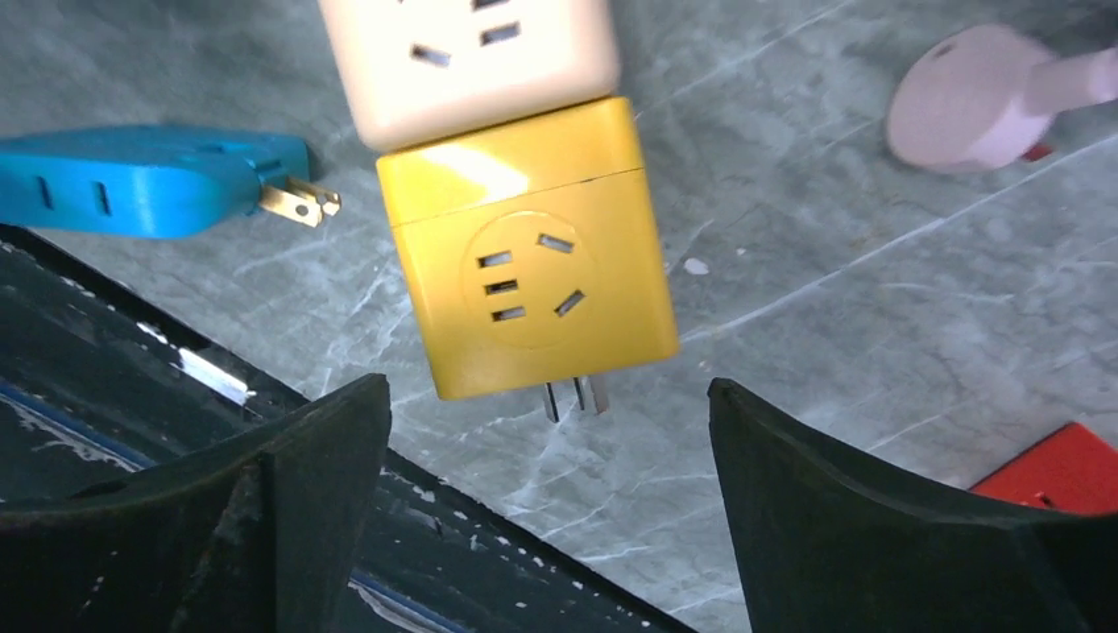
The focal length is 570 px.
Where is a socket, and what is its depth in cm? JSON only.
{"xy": [525, 240], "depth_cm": 12.6}
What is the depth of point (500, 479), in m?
0.24
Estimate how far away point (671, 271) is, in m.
0.20
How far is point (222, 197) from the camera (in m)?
0.13
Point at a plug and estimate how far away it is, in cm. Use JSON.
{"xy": [455, 66], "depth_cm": 11.1}
